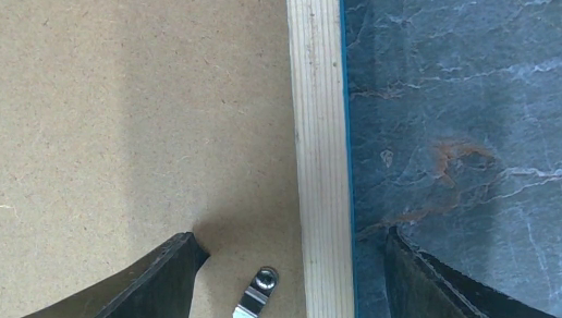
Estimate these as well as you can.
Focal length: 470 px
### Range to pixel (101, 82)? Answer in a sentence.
I'd say 15.8 centimetres.

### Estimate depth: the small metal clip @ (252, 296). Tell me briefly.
15.6 centimetres.

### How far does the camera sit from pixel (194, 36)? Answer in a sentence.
I'd say 15.2 centimetres.

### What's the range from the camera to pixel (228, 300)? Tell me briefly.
15.8 centimetres from the camera.

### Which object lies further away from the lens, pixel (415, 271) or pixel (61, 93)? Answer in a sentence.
That would be pixel (61, 93).

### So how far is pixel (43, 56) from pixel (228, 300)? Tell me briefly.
~10.3 centimetres

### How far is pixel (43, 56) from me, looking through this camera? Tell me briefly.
Roughly 16.1 centimetres from the viewpoint.

